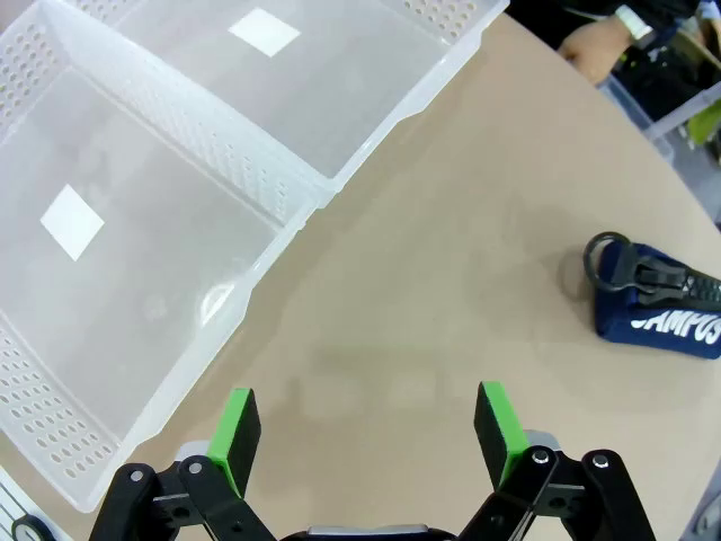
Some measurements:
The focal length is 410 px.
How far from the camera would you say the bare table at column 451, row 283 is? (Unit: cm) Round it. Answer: Roughly 28 cm
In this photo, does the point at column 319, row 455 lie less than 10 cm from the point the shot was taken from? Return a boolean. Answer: False
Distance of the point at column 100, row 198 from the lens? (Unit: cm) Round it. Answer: Roughly 25 cm
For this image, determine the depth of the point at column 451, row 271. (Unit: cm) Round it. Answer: Roughly 28 cm
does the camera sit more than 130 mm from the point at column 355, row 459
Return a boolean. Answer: True
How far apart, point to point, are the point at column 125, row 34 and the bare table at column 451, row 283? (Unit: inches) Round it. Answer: Roughly 13 in
